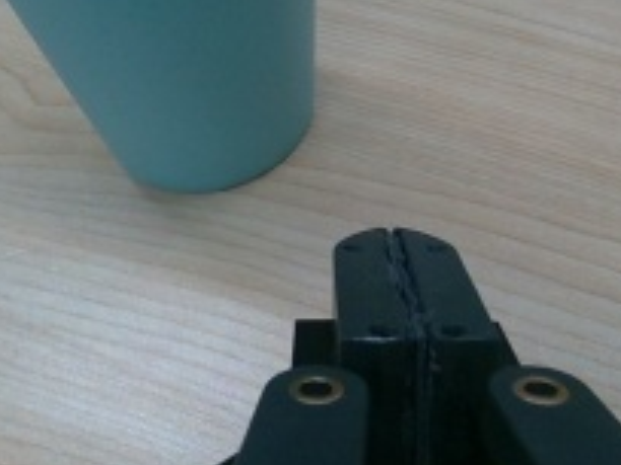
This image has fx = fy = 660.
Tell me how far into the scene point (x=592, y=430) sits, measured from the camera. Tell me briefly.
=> Roughly 2.5 inches from the viewpoint.
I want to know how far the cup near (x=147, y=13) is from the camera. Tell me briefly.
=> The cup near (x=147, y=13) sits about 5.8 inches away.
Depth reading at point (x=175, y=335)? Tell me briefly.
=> About 7.0 inches from the camera.
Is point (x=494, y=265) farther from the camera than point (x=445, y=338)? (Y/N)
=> Y.
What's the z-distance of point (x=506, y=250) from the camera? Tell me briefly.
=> About 7.2 inches from the camera.
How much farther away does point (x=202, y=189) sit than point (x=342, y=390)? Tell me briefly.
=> 5.2 inches farther.
